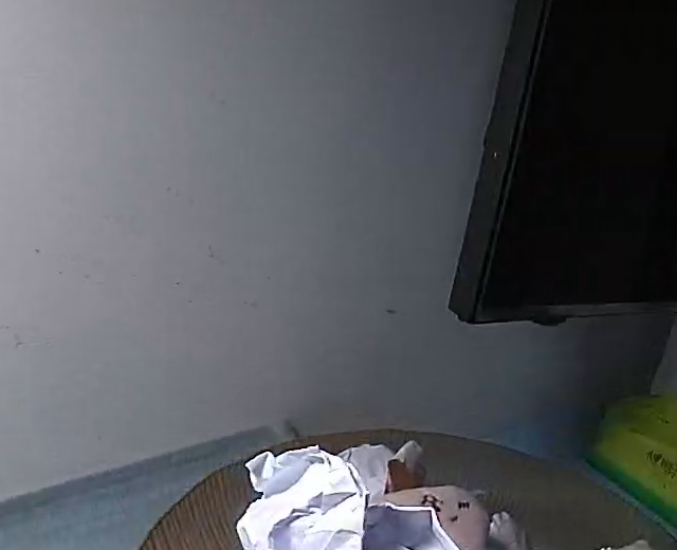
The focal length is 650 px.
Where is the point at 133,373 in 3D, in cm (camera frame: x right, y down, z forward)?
(-10.8, 4.8, 32.9)

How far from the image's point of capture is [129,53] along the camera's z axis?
0.274 m

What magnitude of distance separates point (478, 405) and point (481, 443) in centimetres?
14.2

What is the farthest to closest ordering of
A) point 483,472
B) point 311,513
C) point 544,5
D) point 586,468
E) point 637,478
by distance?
point 586,468
point 637,478
point 483,472
point 544,5
point 311,513

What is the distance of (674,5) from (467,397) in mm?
315

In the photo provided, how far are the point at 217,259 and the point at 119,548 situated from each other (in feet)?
0.539

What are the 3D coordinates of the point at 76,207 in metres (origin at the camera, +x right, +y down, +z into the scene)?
(-0.121, -0.035, 0.285)

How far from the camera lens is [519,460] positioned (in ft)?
1.119

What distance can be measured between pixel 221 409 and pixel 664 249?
0.273 meters

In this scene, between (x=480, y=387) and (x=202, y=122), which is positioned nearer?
(x=202, y=122)

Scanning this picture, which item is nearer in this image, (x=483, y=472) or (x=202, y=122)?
(x=202, y=122)

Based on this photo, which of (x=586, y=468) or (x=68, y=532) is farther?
(x=586, y=468)

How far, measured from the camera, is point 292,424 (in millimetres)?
398

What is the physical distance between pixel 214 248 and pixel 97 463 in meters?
0.134

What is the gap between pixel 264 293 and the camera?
356 mm

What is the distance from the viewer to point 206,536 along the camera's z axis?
26.6 cm

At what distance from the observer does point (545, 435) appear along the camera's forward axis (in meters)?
0.524

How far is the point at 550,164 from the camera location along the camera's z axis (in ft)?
0.903

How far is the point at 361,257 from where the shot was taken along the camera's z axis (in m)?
0.381

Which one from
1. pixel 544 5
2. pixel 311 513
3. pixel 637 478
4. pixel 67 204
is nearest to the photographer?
pixel 311 513

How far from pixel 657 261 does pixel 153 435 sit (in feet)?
0.992

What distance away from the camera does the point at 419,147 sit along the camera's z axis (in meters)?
0.376

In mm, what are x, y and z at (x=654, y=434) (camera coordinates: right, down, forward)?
(245, 116, 451)
